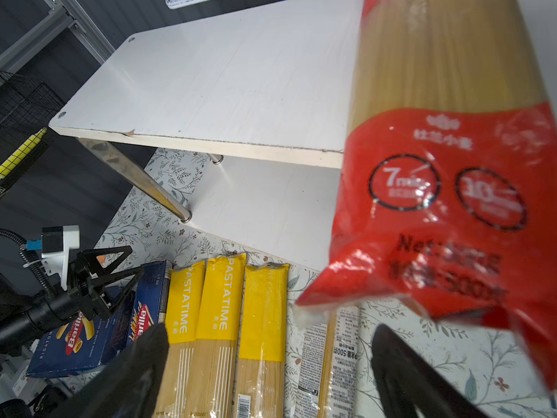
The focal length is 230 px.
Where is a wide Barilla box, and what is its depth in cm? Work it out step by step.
Position in the image: (80, 346)
Opposite edges: (29, 364), (127, 325)
Span in the image = √((127 − 29)² + (364 − 325)²) = 105 px
Actual span ≈ 21.9 cm
Depth = focal length × actual span / span in the image = 230 × 21.9 / 105 = 48.0 cm
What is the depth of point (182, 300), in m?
0.489
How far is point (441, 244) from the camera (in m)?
0.066
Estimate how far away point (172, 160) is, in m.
0.773
